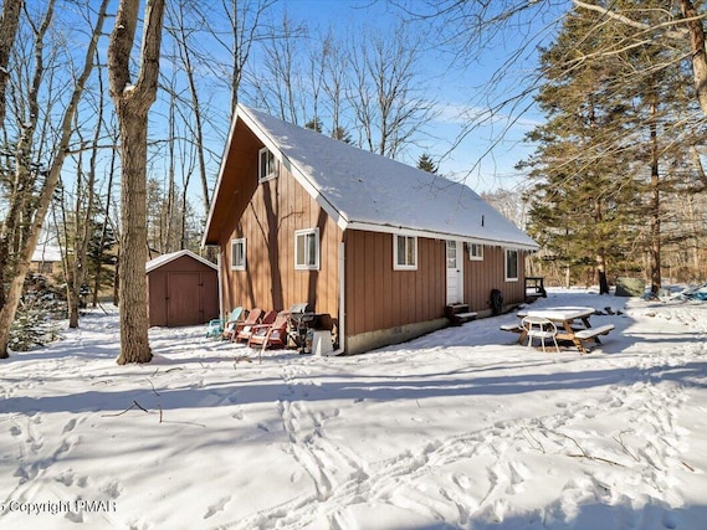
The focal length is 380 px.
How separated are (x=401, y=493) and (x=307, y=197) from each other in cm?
706

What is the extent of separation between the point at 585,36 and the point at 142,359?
7.32 m

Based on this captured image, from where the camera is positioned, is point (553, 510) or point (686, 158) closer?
point (553, 510)

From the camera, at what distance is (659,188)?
1327cm

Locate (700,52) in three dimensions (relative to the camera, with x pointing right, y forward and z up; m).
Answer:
(3.24, 3.51, 1.99)

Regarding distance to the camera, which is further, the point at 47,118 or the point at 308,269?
the point at 47,118

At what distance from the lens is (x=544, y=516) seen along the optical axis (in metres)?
2.43

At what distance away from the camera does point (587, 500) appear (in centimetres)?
260

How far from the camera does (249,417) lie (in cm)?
395

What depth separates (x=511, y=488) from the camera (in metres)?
2.77

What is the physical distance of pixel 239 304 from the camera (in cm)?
1124

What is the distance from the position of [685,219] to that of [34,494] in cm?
981

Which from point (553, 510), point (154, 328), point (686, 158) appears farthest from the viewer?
point (154, 328)

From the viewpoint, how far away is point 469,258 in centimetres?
1200

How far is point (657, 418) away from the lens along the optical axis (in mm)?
4092

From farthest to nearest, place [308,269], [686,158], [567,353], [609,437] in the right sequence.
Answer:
[308,269], [567,353], [686,158], [609,437]

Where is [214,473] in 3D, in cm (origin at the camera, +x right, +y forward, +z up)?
(-108, 293, -161)

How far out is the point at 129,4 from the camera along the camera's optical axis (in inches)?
247

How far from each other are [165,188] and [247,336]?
22.0 meters

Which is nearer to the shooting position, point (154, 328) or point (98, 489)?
point (98, 489)

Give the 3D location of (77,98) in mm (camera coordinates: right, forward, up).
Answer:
(-5780, 7959, 3485)

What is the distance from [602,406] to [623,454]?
141 centimetres

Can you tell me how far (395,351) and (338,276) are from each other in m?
2.01
